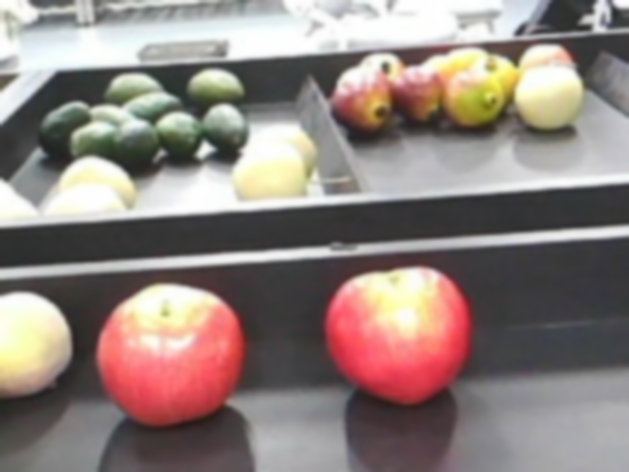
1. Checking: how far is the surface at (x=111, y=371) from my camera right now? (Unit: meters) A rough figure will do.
about 0.7 m
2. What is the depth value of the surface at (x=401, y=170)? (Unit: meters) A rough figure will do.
about 1.2 m
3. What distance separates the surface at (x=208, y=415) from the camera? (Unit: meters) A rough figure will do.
about 0.7 m
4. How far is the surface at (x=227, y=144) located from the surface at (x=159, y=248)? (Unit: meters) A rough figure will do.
about 0.4 m
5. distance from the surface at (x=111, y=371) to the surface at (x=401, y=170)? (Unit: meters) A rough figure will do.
about 0.6 m
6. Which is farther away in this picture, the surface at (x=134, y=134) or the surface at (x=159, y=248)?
the surface at (x=134, y=134)
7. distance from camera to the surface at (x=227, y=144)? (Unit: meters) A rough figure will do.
about 1.3 m
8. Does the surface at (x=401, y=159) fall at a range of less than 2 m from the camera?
yes
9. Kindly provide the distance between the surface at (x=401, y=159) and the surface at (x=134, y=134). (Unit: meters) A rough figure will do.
about 0.3 m
